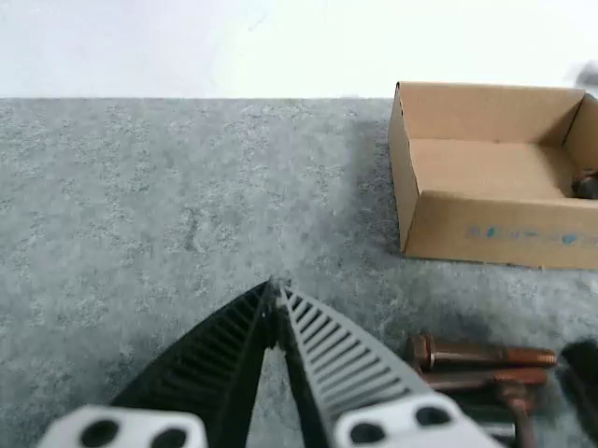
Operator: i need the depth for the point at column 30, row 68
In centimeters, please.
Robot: 41.5
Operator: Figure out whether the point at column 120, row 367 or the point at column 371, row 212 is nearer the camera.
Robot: point at column 120, row 367
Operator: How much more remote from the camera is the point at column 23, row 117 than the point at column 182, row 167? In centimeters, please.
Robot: 6.1
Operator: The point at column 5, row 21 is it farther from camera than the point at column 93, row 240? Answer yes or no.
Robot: yes
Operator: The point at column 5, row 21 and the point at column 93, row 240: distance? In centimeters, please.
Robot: 26.0
